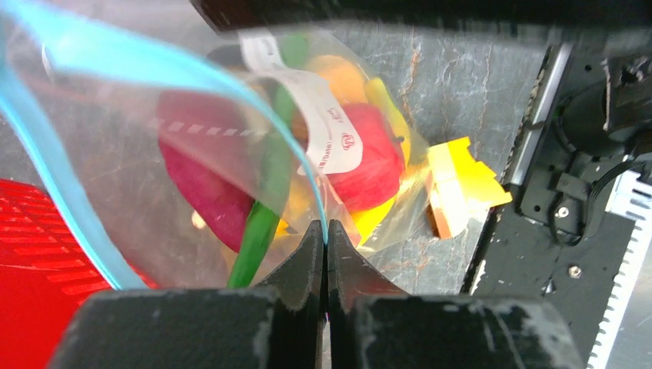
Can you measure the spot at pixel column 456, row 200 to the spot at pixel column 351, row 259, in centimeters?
The 3D distance between the spot at pixel column 456, row 200 and the spot at pixel column 351, row 259 comes to 21.7 cm.

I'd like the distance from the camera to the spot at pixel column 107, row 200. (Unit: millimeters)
The spot at pixel column 107, row 200 has a depth from the camera of 349 mm.

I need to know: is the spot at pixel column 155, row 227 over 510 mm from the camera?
no

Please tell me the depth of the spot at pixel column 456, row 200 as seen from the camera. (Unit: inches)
Seen from the camera, the spot at pixel column 456, row 200 lies at a depth of 11.3 in.

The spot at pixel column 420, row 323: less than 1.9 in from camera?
yes

